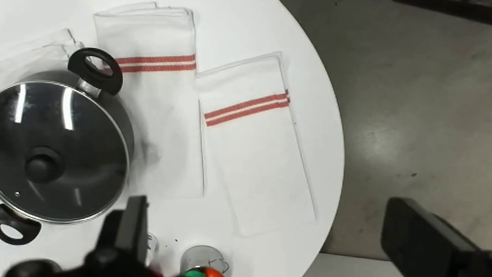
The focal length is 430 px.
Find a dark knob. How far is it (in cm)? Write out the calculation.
Position in the image: (44, 165)
Edge pixels: (25, 165), (63, 165)
Size in pixels = 63 - 25 = 38 px
Real size ≈ 5.3 cm
Distance = focal length × real size / size in pixels = 430 × 5.3 / 38 = 60.0 cm
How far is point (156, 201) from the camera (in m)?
0.820
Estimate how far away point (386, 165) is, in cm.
164.7
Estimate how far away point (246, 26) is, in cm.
67.3
